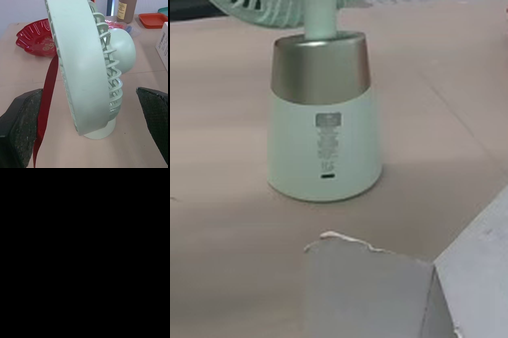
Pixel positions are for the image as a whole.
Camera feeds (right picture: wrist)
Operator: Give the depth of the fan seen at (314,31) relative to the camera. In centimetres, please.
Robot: Roughly 37.5 centimetres from the viewpoint.
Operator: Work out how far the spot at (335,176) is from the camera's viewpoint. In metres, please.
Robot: Looks like 0.400 metres.
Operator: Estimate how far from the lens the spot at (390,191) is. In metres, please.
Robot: I'd estimate 0.424 metres.
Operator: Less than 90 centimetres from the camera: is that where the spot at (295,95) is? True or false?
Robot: true
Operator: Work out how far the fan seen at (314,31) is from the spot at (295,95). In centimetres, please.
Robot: About 3.8 centimetres apart.
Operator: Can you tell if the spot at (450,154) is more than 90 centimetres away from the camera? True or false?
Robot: false
